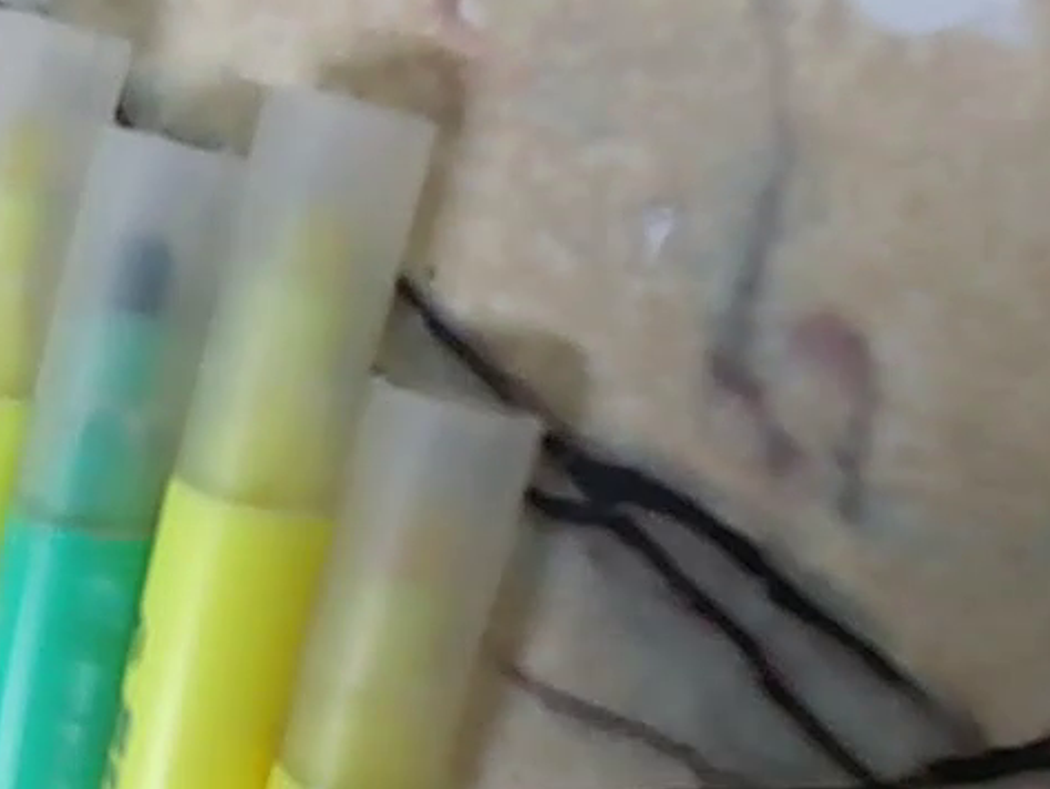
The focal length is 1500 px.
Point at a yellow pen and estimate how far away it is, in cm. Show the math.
Position in the image: (333, 178)
Endpoints: (132, 658), (289, 697)
Apparent size = sqrt((289 - 132)^2 + (697 - 658)^2) = 162 px
Real size: about 1.4 cm
Depth = focal length * real size / apparent size = 1500 * 1.4 / 162 = 13.0 cm
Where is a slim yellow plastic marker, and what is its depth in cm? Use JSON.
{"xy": [38, 85], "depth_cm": 12.7}
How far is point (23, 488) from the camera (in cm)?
13.2
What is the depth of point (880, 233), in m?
0.122
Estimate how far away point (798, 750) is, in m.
0.127
